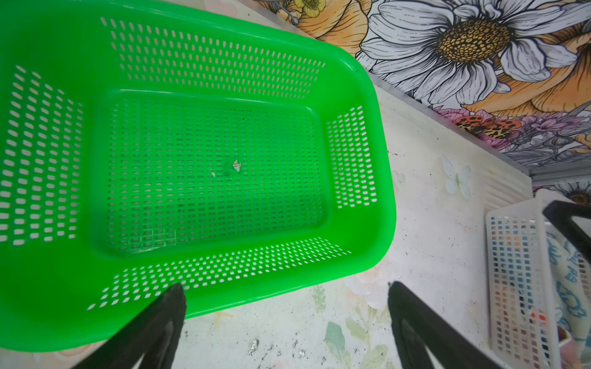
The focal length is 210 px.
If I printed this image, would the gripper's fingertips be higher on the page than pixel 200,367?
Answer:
Yes.
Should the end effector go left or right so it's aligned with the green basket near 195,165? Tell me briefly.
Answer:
Left!
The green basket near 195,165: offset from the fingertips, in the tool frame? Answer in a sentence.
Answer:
The gripper should go 11.8 cm to the left, 2.1 cm down and 19.0 cm forward.
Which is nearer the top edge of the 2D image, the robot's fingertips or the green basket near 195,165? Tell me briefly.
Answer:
The green basket near 195,165 is closer to the top edge than the robot's fingertips.
